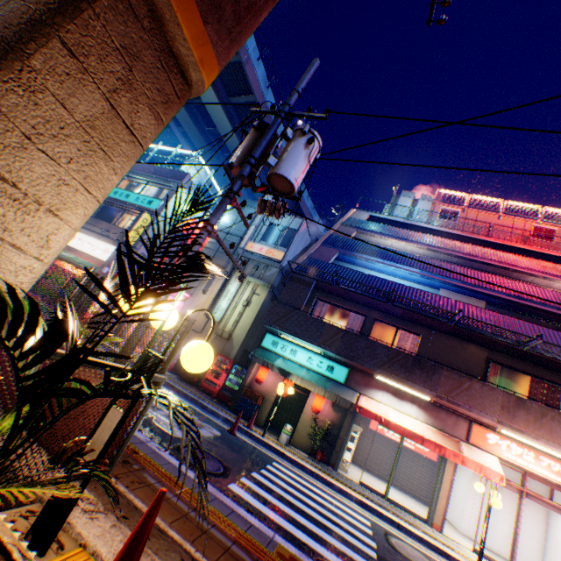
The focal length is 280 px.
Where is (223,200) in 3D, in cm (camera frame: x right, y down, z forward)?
(-123, -174, 608)

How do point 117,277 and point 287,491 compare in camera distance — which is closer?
point 117,277

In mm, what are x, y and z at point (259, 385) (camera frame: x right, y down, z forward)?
(-1034, 5260, 14086)

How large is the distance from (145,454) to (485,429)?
12063 millimetres

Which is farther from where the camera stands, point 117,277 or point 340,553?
point 340,553

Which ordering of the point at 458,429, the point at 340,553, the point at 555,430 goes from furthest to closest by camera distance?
1. the point at 458,429
2. the point at 555,430
3. the point at 340,553

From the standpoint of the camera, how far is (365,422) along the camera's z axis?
17.1 m

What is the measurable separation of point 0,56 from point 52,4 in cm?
62

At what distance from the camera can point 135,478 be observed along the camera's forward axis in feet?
12.9

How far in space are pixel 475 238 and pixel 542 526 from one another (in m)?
15.6

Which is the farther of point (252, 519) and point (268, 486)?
point (268, 486)

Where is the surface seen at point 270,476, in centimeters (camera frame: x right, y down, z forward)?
(-27, 532, 762)

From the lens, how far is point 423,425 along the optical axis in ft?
36.4

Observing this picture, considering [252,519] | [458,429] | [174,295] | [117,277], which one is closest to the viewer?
[117,277]

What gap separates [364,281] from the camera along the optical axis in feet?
46.1

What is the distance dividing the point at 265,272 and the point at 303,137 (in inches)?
469

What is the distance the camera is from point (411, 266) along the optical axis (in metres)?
15.5

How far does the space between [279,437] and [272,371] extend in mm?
3231

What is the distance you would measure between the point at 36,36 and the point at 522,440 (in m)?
15.1

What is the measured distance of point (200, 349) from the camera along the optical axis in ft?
7.81

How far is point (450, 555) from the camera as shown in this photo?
323 inches

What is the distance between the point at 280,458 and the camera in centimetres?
1003

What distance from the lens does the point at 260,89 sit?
2742 centimetres
